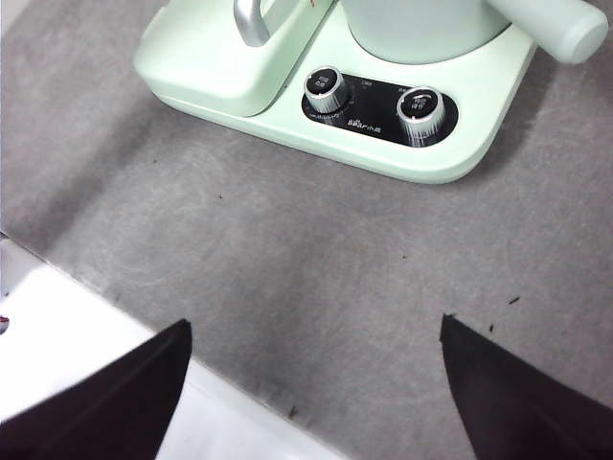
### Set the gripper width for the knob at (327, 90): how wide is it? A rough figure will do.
approx. 3 cm

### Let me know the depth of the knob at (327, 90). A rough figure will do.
approx. 35 cm

